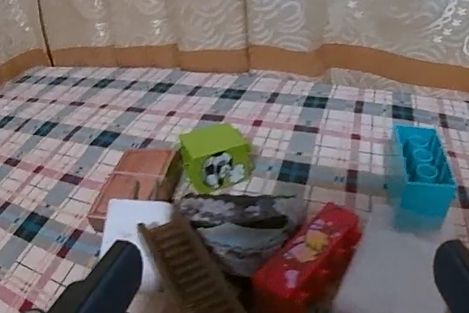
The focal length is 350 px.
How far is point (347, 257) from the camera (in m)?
0.166
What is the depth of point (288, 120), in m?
0.307
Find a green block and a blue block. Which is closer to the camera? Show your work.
Green block: at (215, 153), depth ≈ 21.9 cm
Blue block: at (419, 179), depth ≈ 19.1 cm
Depths: 19.1 < 21.9
Closer to the camera: blue block
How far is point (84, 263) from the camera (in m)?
0.175
